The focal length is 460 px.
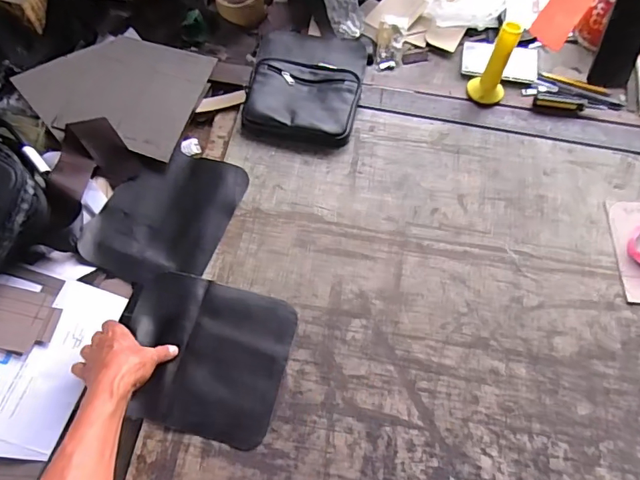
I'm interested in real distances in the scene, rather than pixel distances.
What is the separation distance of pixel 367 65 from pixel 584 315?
1.777 ft

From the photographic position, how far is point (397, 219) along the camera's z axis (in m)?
0.705

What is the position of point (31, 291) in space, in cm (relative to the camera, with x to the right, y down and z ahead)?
(-40.7, 7.2, 63.7)

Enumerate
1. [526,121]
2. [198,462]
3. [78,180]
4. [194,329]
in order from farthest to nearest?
[526,121] > [78,180] > [194,329] > [198,462]

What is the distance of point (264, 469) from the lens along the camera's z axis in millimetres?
558

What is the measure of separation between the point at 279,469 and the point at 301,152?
0.473 metres

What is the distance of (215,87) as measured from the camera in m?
0.825

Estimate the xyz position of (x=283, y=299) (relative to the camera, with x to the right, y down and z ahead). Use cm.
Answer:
(-5.1, 8.3, 64.4)

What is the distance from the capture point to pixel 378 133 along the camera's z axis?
78.0cm

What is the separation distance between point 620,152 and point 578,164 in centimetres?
7.9

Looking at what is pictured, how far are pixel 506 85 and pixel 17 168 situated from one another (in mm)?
799

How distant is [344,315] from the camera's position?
0.654 meters

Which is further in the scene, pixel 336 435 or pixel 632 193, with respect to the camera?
pixel 632 193

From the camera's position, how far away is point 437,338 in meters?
0.641

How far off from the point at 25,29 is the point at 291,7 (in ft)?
1.662

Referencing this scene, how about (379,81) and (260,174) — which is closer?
(260,174)

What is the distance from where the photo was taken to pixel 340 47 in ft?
2.779

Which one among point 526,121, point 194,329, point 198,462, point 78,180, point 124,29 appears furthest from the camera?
point 124,29

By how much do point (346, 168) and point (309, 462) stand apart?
0.432 m

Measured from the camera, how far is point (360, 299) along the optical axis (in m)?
0.656

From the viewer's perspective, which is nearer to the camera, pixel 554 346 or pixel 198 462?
pixel 198 462

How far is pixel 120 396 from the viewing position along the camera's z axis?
467 mm

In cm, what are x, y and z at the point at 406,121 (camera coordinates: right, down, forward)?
(14.5, -20.1, 78.2)
